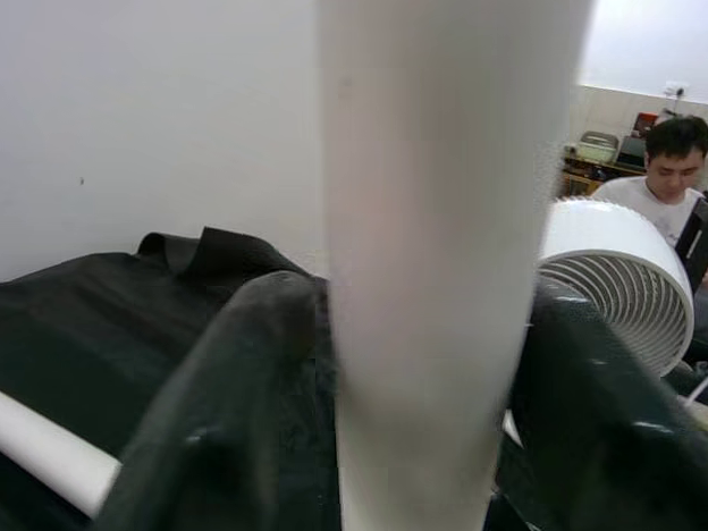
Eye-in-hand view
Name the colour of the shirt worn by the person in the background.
white
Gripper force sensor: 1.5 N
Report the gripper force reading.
1.5 N
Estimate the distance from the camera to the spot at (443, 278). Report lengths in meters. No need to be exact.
About 0.06 meters.
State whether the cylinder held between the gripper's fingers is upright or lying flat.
upright
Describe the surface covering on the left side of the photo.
It is a black, wrinkled sheet of material next to a plain wall.
